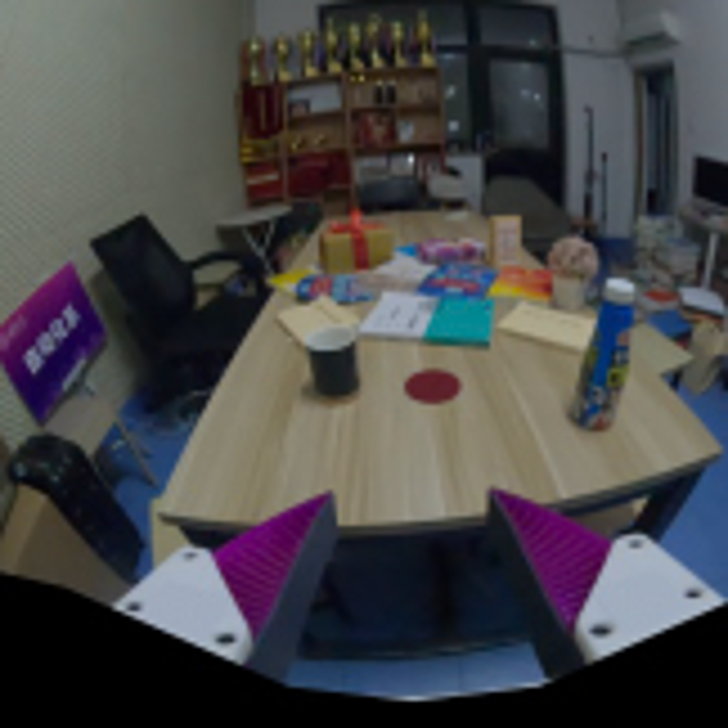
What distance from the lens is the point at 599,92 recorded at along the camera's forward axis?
2612 millimetres

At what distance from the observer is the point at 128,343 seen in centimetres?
187.2

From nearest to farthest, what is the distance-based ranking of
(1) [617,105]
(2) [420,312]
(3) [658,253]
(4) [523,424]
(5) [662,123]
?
1. (4) [523,424]
2. (2) [420,312]
3. (3) [658,253]
4. (5) [662,123]
5. (1) [617,105]

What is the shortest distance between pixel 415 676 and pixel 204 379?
168.8cm

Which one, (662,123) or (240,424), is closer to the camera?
(240,424)

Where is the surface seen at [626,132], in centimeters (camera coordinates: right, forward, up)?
(260.1, 278.2, 236.3)

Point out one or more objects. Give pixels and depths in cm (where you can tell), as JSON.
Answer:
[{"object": "wooden table", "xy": [384, 451], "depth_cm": 51.3}, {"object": "small red disc", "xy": [433, 384], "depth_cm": 63.5}, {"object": "black chair", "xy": [159, 285], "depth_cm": 158.7}, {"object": "dark cup", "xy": [330, 348]}, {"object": "tall blue bottle", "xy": [604, 352], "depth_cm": 42.7}]

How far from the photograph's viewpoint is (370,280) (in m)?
1.022

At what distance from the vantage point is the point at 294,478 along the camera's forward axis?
48.6 centimetres

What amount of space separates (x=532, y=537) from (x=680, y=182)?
362.3 cm

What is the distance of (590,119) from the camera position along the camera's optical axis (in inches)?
109.29

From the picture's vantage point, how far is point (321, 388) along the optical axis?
0.616 meters

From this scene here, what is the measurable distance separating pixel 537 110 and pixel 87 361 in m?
3.984

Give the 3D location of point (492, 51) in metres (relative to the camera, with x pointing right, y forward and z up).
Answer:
(1.077, 2.611, 2.890)

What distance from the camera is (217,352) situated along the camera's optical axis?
1.447 metres

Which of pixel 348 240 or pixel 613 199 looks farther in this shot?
pixel 613 199

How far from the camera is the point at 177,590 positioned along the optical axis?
0.079 meters

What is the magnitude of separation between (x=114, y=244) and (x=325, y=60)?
2576mm
